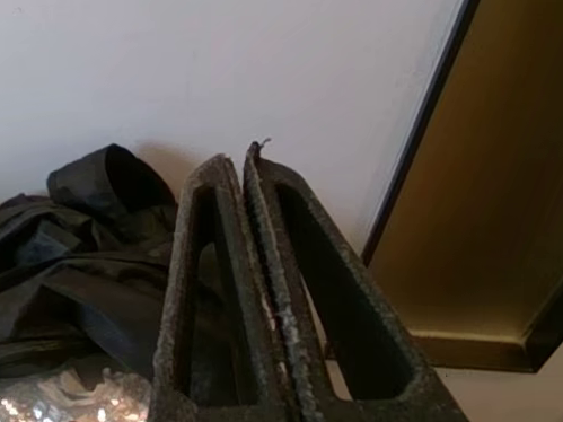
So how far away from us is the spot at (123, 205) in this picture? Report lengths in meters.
0.646 meters

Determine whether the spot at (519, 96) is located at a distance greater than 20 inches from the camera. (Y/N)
Y

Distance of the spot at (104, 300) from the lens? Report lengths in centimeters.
58.4 centimeters

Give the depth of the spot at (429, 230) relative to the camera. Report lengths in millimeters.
863 millimeters

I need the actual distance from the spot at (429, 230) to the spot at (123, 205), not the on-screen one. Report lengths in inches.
14.7 inches

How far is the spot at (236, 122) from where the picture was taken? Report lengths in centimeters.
70.0 centimeters

